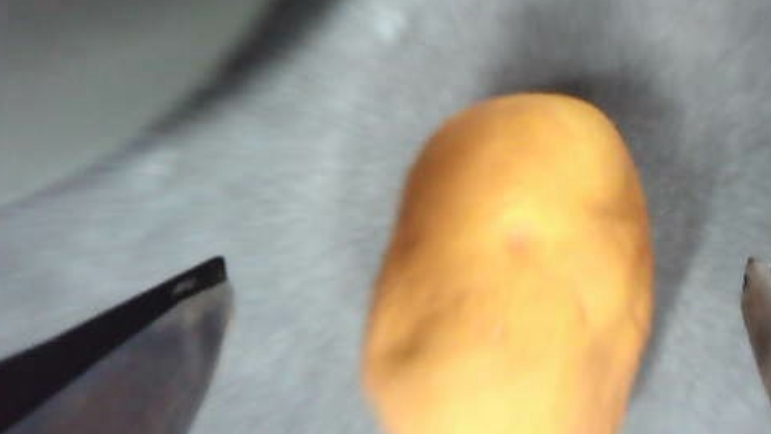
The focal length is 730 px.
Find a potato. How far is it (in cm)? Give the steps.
Position in the image: (514, 286)
Edges: (378, 276), (651, 323)
Span in the image = sqrt((651 - 378)^2 + (323 - 276)^2) = 277 px
Actual span: about 6.0 cm
Depth = focal length * actual span / span in the image = 730 * 6.0 / 277 = 15.8 cm
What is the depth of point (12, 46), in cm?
13.2
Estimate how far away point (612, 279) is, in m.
0.150
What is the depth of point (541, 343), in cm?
14.2
